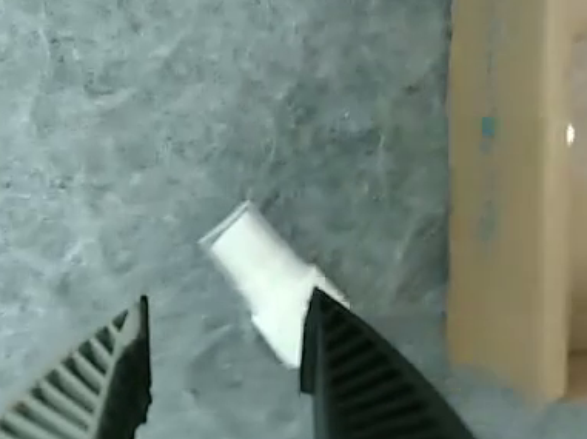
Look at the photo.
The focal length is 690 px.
- Please report the distance between the lens and point [489, 199]. Reply in plain English.
- From the lens, point [489, 199] is about 16.4 cm away.
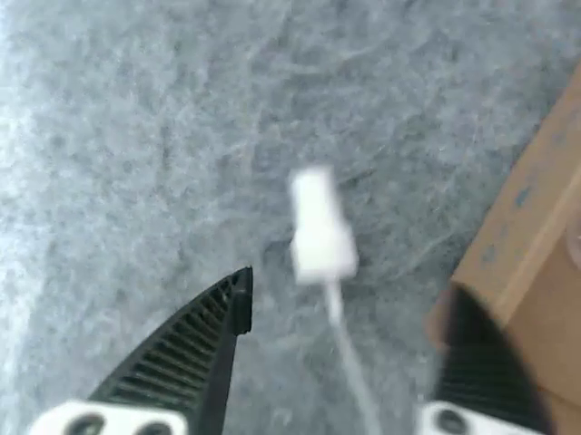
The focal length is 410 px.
- Please report the distance between the lens and point [455, 309]. Reply in plain English.
- From the lens, point [455, 309] is about 11.6 cm away.
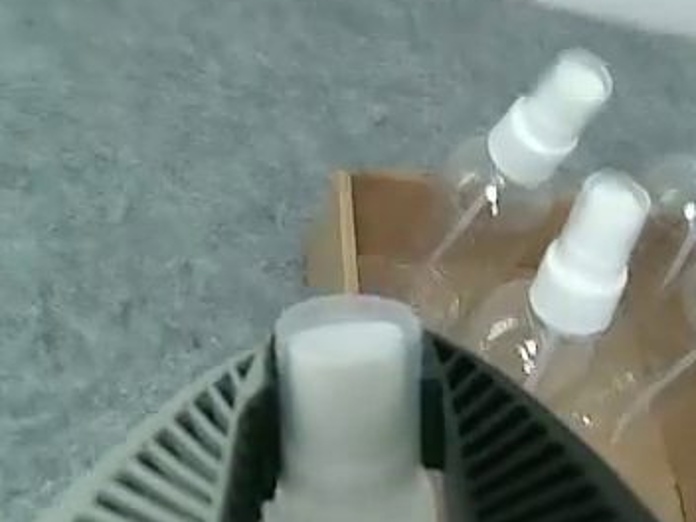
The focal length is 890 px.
- Please report the distance between the lens and point [665, 473]. Reply in plain English.
- From the lens, point [665, 473] is about 39.3 cm away.
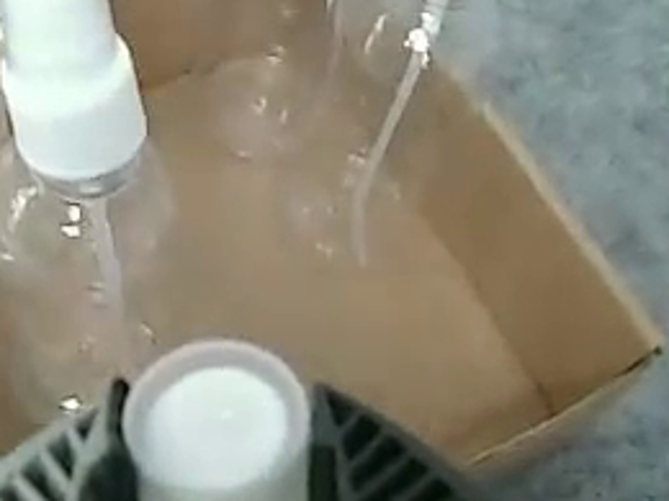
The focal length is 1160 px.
- Please report the distance between the lens and point [412, 443]. Reply in plain English.
- From the lens, point [412, 443] is about 12.4 cm away.
